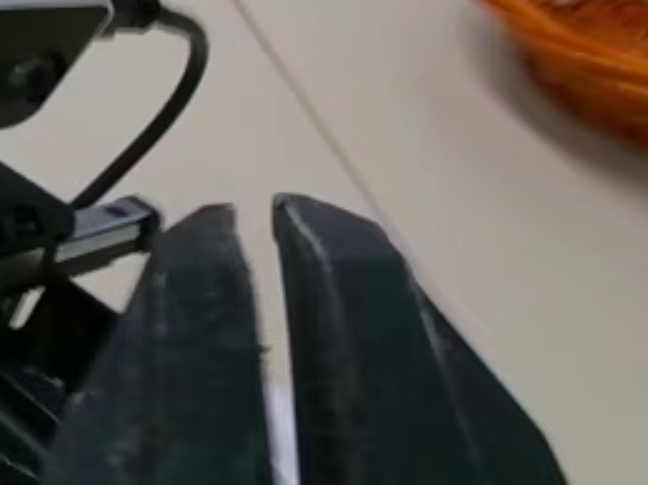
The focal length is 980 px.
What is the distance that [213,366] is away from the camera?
7.0 centimetres

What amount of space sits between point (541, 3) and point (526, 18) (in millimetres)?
129

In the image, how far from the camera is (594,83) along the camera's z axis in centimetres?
50.0

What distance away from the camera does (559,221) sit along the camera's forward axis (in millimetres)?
489

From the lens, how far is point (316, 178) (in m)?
0.484

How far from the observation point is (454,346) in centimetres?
7.6

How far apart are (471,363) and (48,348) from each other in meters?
0.166

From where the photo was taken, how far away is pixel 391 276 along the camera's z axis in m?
0.080

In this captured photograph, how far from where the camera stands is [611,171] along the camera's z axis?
0.528m

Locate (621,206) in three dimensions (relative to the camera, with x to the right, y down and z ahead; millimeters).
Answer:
(145, -19, 506)

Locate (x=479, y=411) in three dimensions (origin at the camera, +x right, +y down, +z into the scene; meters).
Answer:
(0.010, 0.012, 0.071)

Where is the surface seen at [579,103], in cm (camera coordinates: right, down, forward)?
(13.6, -7.6, 54.4)

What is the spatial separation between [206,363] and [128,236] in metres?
0.196

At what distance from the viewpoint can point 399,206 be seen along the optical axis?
47.8 cm

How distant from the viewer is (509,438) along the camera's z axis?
0.233 ft
